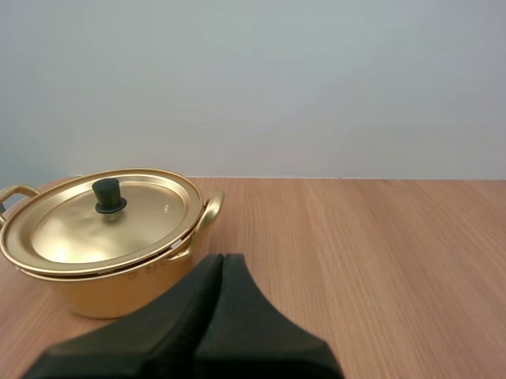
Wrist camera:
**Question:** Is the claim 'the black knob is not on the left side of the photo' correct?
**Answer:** no

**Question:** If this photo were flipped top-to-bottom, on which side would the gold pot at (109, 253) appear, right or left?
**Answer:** left

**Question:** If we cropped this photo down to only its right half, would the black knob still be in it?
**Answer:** no

